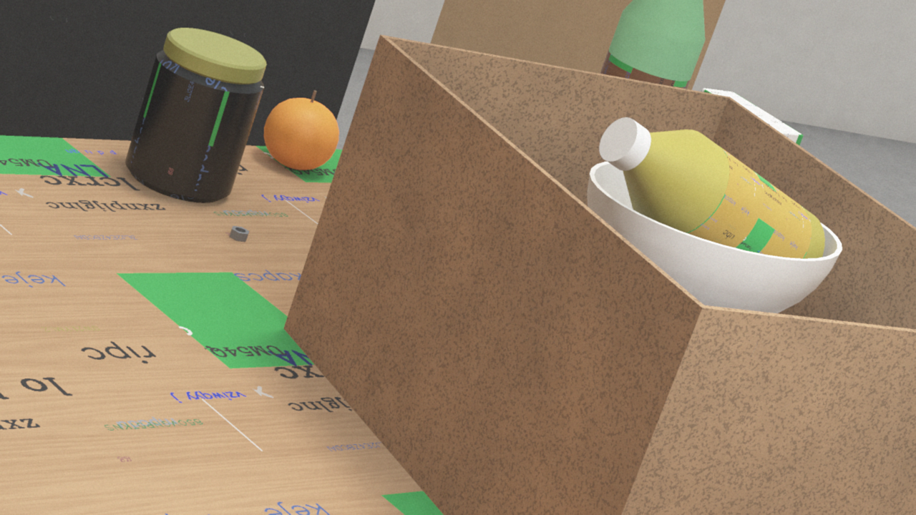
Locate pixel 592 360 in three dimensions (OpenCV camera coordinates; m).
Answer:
(0.075, 0.058, 1.321)

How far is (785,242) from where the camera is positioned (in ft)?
4.885

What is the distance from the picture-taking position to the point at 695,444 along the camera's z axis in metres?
1.286

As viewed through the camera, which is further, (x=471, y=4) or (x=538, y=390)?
(x=471, y=4)

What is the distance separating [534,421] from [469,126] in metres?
0.201

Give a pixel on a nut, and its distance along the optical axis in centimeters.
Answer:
[239,234], 175.2 centimeters

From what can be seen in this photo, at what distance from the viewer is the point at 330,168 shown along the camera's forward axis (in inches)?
78.26

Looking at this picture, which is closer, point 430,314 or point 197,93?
point 430,314

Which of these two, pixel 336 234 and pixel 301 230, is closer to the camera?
pixel 336 234

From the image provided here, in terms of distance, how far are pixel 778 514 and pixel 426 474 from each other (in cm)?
23.2

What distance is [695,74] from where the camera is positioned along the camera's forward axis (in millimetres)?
3077

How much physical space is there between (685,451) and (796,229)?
0.260 m

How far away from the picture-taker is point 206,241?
173.2 cm

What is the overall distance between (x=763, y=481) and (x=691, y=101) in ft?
1.454

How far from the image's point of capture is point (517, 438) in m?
1.375

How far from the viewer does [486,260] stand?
1.421m

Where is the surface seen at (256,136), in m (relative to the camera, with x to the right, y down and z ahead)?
(-0.202, -0.122, 2.361)

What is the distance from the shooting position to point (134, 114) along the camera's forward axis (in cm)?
224.4
